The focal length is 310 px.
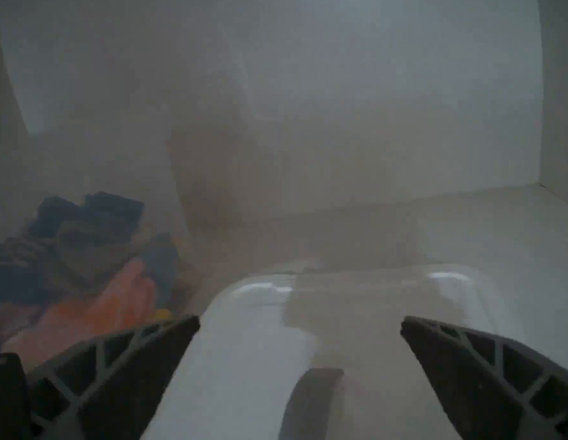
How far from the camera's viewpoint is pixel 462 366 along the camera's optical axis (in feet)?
0.237

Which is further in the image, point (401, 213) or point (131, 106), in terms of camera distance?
point (131, 106)

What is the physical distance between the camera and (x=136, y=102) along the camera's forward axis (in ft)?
1.778

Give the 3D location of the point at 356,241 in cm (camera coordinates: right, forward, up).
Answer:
(10.2, 43.2, -2.9)

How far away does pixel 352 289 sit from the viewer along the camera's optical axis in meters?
0.318

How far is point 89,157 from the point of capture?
2.014ft

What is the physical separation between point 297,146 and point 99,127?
0.384 m

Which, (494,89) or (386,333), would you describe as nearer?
(386,333)

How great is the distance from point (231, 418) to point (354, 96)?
17.51 inches

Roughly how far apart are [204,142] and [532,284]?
0.517 metres

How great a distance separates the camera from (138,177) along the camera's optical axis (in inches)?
23.91

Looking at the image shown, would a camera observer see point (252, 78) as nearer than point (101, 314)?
No

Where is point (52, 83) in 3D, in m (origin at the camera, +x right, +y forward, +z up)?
(-0.451, 0.555, 0.267)

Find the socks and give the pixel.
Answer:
(77, 239)

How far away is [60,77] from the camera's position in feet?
1.796

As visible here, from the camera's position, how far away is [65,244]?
309mm

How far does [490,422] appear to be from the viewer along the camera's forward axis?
0.060m

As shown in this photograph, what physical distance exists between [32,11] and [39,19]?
2.7 centimetres
